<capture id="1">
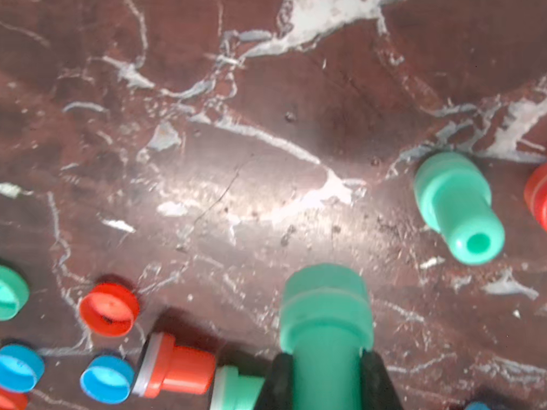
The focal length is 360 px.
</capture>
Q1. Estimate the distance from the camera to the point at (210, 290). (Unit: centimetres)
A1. 19 cm.

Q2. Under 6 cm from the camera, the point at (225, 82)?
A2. No.

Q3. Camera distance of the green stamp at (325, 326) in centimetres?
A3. 9 cm.

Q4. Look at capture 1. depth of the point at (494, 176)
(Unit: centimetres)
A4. 14 cm.

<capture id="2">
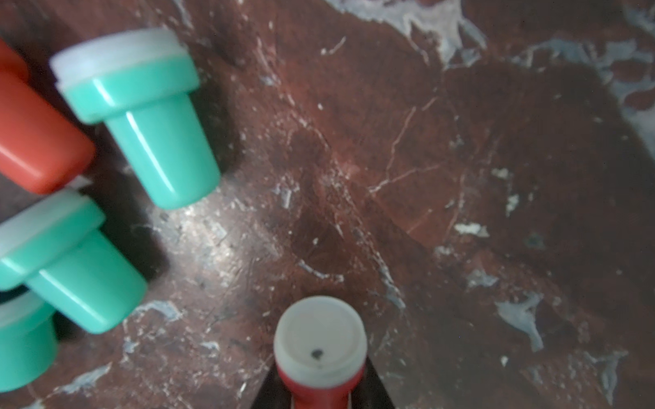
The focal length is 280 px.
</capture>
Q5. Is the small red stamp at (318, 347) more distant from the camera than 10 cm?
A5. No.

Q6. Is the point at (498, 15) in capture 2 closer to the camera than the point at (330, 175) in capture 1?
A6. Yes.

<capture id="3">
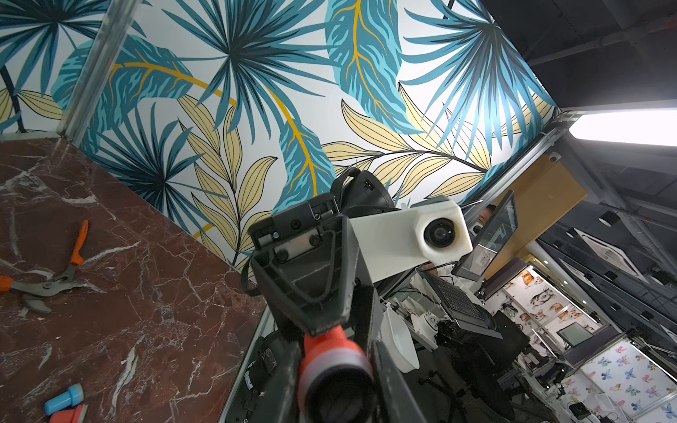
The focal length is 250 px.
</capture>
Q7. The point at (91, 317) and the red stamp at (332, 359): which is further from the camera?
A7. The point at (91, 317).

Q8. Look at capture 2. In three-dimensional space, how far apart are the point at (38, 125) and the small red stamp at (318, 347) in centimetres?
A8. 8 cm.

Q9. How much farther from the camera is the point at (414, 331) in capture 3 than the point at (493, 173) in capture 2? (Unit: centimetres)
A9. 122 cm.

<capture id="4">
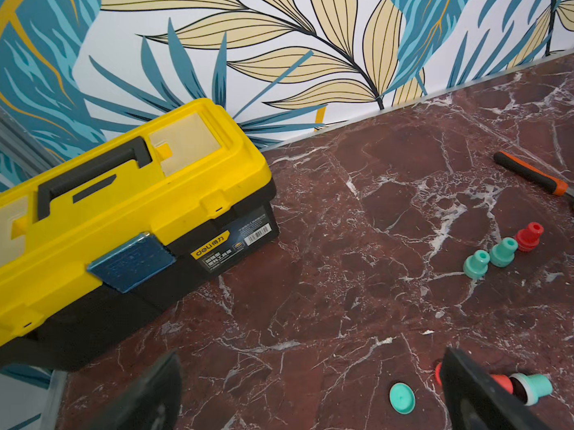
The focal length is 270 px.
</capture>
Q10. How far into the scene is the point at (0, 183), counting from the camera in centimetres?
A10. 47 cm.

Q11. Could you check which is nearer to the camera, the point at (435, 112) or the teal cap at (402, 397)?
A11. The teal cap at (402, 397).

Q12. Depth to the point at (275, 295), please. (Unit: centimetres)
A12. 40 cm.

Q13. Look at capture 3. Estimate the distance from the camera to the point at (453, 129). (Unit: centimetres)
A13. 69 cm.

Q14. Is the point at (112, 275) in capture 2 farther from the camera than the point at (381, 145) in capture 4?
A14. No.

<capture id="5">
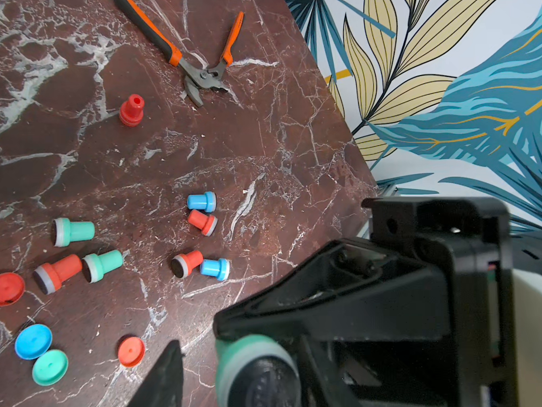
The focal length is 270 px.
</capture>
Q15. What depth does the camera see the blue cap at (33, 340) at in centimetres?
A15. 23 cm.

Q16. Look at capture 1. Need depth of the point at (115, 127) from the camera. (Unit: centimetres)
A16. 16 cm.

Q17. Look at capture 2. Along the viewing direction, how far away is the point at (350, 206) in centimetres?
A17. 9 cm.

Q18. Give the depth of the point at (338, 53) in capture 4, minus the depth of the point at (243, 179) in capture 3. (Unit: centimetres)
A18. -24 cm.

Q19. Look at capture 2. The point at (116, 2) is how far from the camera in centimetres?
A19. 7 cm.

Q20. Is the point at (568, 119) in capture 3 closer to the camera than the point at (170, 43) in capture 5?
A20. No.

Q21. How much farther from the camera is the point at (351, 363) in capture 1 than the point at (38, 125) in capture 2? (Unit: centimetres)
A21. 3 cm.

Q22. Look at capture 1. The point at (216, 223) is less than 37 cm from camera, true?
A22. Yes.

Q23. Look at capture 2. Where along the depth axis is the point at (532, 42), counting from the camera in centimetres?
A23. 8 cm.

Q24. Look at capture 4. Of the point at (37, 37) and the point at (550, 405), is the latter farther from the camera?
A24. No.

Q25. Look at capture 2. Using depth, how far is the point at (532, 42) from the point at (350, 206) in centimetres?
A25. 6 cm.

